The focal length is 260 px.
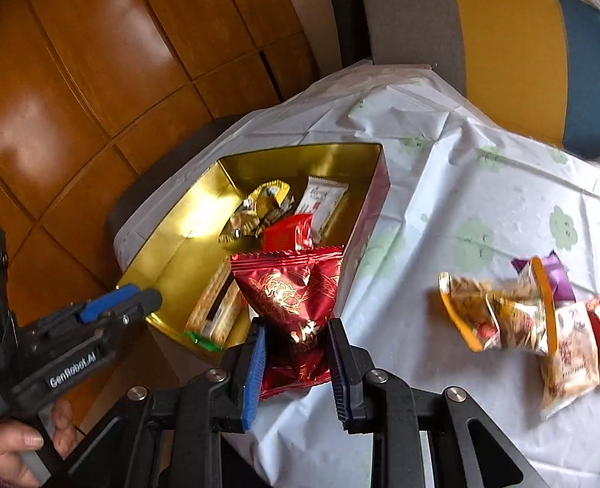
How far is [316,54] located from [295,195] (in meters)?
1.33

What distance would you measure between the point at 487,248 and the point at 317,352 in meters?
0.20

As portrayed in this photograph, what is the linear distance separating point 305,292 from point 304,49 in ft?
4.91

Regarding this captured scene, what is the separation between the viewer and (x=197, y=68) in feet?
2.63

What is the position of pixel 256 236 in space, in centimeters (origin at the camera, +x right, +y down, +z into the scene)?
(-5.2, -0.9, 30.9)

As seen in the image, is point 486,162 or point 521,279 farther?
point 486,162

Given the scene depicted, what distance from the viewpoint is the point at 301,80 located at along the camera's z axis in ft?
3.96

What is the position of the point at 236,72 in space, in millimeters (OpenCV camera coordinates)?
(-266, -744, 937)

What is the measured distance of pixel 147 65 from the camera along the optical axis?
0.65 meters

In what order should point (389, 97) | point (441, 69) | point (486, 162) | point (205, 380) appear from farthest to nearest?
point (441, 69) → point (389, 97) → point (486, 162) → point (205, 380)

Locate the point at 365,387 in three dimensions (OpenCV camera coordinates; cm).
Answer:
(2.1, 4.5, 7.2)

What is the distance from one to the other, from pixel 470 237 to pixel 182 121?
3.239 feet

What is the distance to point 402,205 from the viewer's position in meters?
0.27

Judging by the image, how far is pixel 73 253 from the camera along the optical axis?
646mm

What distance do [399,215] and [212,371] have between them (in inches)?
9.33

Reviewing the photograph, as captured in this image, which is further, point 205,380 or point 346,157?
point 346,157

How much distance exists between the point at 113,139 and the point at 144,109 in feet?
0.50

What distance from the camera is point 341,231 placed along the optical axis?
269 mm

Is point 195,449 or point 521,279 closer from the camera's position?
point 195,449

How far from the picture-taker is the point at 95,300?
160 mm

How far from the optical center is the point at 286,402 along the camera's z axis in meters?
0.18

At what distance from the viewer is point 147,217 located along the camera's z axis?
1.604 feet

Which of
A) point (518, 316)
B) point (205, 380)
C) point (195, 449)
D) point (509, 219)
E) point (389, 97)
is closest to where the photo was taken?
point (195, 449)
